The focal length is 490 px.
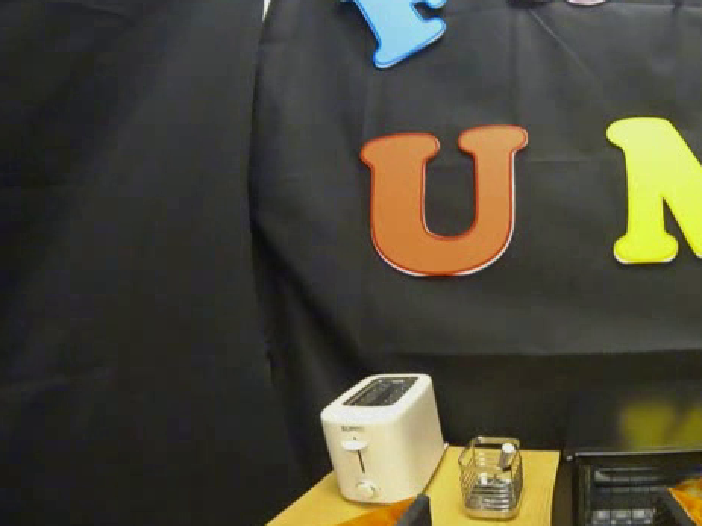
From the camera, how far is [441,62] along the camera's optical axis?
33.96 inches

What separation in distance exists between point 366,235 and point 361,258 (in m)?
0.047

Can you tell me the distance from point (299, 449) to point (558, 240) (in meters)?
0.710

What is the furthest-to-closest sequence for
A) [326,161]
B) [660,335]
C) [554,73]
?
[326,161]
[554,73]
[660,335]

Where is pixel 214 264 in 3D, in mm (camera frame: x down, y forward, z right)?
(0, 874, -256)

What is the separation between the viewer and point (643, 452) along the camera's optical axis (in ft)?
1.002

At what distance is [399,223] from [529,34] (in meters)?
0.480

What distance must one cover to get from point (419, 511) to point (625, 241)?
0.712 metres

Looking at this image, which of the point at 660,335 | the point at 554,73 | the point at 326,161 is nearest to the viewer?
the point at 660,335

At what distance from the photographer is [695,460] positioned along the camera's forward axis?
28.2cm

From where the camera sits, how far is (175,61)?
80.6cm

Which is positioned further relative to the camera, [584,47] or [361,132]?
[361,132]

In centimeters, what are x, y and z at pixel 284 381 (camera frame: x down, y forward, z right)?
(26.2, 96.4, -14.8)

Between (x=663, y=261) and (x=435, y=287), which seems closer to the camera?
(x=663, y=261)

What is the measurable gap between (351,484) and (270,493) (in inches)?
15.58

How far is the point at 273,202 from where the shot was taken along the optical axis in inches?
36.73

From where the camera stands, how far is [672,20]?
65.9 cm

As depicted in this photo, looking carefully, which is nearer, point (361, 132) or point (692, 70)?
point (692, 70)

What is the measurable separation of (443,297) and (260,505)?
1.989ft

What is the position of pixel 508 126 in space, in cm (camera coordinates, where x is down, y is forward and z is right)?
(-27.8, 79.4, 26.2)

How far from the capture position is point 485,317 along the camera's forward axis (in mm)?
773

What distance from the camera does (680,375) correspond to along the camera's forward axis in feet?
2.020

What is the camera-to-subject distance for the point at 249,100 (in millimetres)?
930
